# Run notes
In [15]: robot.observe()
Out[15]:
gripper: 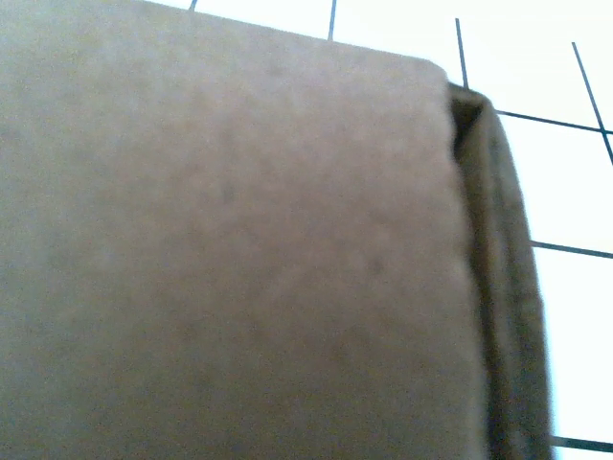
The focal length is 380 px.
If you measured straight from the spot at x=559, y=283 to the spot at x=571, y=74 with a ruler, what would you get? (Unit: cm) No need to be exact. About 18cm, straight-line.
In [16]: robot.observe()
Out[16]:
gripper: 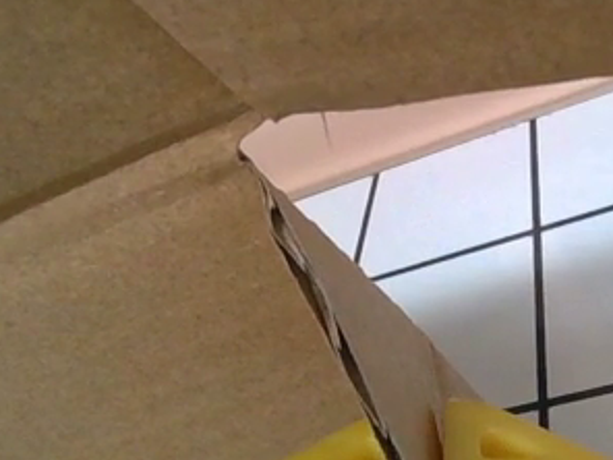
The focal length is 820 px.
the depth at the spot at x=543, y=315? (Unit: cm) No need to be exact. The spot at x=543, y=315 sits about 33cm away.
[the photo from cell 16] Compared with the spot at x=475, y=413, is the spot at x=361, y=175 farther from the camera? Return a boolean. true
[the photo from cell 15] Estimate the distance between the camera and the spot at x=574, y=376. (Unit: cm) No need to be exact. Maybe 18cm.
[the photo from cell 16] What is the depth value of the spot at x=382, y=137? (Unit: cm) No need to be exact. Roughly 51cm from the viewpoint.
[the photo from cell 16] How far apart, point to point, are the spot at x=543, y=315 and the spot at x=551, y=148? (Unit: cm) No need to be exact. ~12cm
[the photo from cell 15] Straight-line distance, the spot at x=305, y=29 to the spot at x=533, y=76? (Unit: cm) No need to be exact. Looks like 17cm.
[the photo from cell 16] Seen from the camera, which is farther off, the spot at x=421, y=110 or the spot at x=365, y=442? The spot at x=421, y=110 is farther.
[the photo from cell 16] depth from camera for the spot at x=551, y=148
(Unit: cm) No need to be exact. Its depth is about 41cm.
